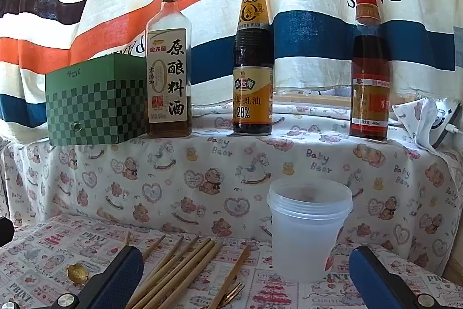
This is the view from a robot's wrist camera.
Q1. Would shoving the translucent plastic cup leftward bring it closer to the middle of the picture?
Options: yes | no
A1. yes

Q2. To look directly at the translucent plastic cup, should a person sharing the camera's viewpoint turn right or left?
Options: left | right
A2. right

